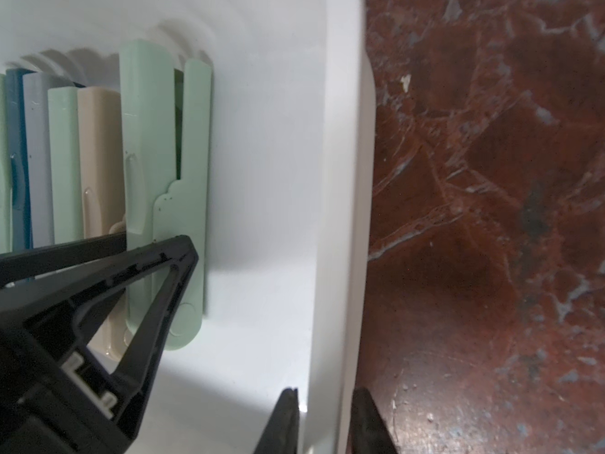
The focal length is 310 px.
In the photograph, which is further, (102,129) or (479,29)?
(102,129)

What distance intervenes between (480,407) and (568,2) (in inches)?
5.69

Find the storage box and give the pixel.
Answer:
(344, 139)

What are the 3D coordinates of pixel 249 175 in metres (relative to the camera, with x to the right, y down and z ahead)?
(-0.026, -0.025, 0.161)

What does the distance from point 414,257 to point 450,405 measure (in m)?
0.060

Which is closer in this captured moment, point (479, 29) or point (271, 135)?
point (479, 29)

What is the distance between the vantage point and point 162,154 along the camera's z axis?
0.155 meters

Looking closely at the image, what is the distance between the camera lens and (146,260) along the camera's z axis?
137 mm

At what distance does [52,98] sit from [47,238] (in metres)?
0.075

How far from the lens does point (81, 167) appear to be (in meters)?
0.169

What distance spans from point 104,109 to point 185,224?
0.066m

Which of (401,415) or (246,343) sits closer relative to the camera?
(401,415)

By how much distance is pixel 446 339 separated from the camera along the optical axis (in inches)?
4.97

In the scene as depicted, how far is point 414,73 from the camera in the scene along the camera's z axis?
126mm

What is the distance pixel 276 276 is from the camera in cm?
15.8

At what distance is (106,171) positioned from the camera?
165 millimetres

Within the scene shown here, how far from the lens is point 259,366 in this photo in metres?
0.166

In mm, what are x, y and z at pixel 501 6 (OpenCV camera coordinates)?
(75, -77, 110)
